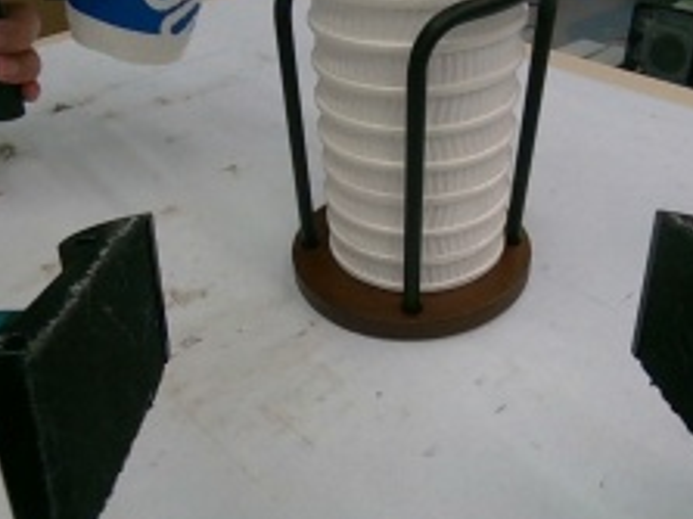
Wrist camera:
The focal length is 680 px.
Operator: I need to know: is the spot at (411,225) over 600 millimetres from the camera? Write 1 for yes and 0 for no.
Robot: 0
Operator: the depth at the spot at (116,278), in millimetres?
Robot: 90 millimetres
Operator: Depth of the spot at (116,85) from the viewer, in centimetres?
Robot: 50.6 centimetres
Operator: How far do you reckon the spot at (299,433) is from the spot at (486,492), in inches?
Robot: 2.6 inches
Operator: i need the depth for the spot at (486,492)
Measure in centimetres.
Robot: 21.4 centimetres
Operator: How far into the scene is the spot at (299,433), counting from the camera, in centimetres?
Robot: 23.7 centimetres
